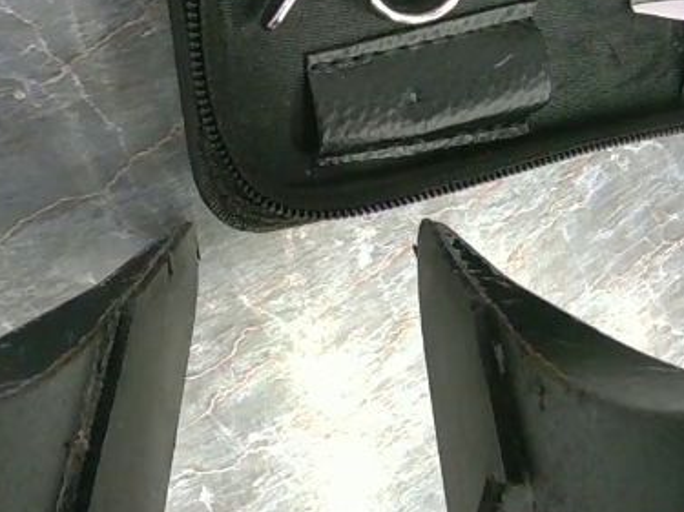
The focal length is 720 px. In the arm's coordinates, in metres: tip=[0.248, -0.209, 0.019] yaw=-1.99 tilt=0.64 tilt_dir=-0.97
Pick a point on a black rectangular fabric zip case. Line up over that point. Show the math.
Black rectangular fabric zip case: at (334, 113)
Going straight down, the gripper lands at: (298, 231)
Gap right in the picture ≈ 0.005 m
Gap up in the picture ≈ 0.028 m
Picture right, in the arm's axes = (cos(yaw), sin(yaw)) = (cos(-1.99), sin(-1.99)) = (-0.407, -0.913)
Picture up, in the arm's axes = (-sin(yaw), cos(yaw)) = (0.913, -0.407)
Move = gap right * picture right + gap up * picture up = 0.005 * (-0.407, -0.913) + 0.028 * (0.913, -0.407) = (0.024, -0.016) m
Target = tip + move = (0.248, -0.209) + (0.024, -0.016) = (0.272, -0.225) m
Length of the move = sqrt(0.024^2 + (-0.016)^2) = 0.029 m
Lined up before moving (within 0.02 m)? 0.029 >= 0.02, so no
